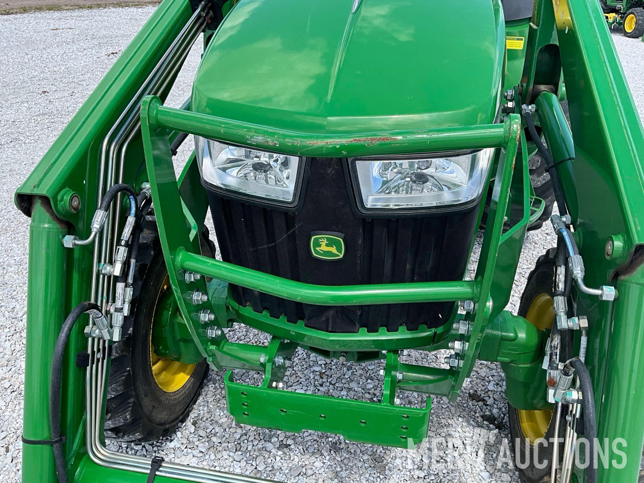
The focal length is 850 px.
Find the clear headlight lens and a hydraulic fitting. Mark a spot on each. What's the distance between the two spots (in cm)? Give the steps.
Clear headlight lens: pixel (421, 179), depth ~ 146.8 cm
Hydraulic fitting: pixel (92, 228), depth ~ 160.5 cm
Difference in the image plane ~ 61.2 cm
Depth difference = 160.5 - 146.8 = 13.7 cm
Straight-line distance = sqrt(difference in the image plane**2 + depth difference**2) = sqrt(61.2**2 + 13.7**2) = 62.7 cm
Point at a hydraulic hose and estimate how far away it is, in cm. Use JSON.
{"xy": [548, 162], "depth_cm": 184.8}
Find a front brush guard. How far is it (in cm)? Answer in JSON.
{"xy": [295, 335], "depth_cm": 167.1}
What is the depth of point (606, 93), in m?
1.598
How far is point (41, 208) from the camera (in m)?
1.594
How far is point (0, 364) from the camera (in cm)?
233.5
